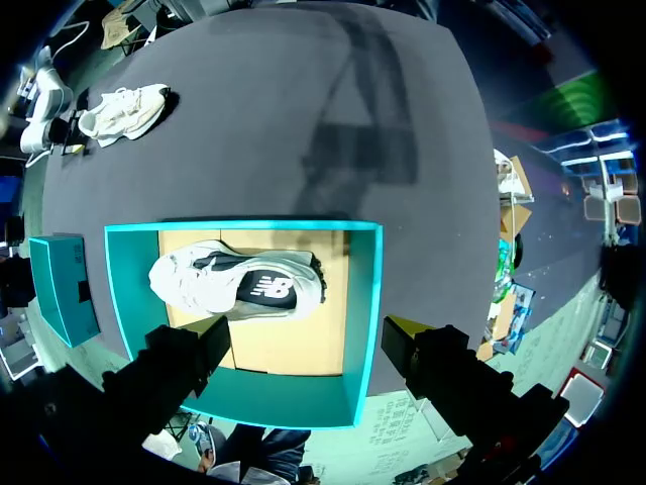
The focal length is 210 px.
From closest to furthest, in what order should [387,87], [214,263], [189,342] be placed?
[189,342] < [214,263] < [387,87]

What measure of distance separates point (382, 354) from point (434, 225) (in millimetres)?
262

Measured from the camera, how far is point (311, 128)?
325 mm

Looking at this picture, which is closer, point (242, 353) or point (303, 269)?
point (303, 269)

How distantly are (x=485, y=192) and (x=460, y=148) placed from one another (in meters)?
0.108

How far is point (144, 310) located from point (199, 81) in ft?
1.534

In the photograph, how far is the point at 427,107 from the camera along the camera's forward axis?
1.058 feet

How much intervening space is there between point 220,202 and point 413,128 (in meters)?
0.371

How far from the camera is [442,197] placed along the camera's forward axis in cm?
34.0

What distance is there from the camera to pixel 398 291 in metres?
0.353

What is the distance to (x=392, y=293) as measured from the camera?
1.157 ft

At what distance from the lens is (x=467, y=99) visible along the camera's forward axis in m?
0.319

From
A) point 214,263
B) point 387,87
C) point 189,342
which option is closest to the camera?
point 189,342

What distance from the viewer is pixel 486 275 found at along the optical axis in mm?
357

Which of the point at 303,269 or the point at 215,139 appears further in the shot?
the point at 215,139

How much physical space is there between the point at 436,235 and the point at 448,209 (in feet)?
0.188

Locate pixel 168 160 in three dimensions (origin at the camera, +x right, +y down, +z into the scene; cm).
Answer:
(-28.8, -15.9, 32.3)

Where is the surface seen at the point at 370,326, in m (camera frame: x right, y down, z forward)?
(0.061, 0.093, 0.216)

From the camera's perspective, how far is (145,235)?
0.292 m

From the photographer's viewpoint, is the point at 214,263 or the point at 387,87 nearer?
the point at 214,263

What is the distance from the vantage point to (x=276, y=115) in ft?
1.054

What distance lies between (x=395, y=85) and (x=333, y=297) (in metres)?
0.422

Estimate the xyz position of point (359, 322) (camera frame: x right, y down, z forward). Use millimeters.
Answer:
(57, 104, 258)
